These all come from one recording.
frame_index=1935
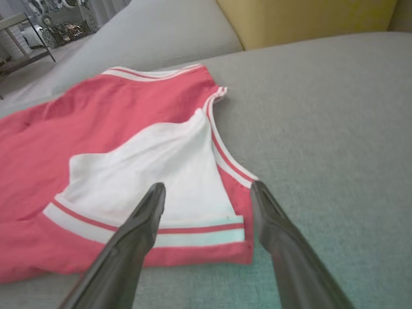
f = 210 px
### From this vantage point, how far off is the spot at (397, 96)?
213 millimeters

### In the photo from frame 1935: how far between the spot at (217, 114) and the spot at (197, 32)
475 millimeters

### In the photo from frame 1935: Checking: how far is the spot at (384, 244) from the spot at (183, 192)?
135 millimeters

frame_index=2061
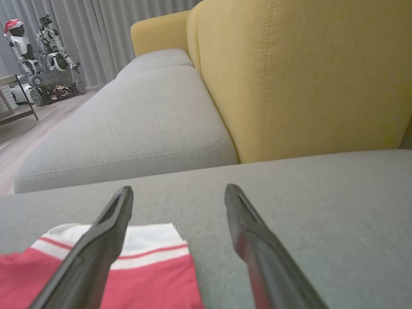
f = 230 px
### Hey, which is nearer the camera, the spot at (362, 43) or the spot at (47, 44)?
The spot at (362, 43)

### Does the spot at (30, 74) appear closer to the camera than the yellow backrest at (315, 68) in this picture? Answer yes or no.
No

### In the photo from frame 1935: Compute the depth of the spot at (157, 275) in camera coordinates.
133 millimeters

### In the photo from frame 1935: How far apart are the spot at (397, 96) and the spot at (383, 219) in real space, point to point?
150 millimeters

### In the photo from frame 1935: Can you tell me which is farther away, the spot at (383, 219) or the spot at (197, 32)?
The spot at (197, 32)

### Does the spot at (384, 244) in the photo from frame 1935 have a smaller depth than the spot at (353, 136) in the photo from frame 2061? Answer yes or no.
Yes

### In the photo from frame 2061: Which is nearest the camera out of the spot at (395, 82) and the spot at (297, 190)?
The spot at (297, 190)

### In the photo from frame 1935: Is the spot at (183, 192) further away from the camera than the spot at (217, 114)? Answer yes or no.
No

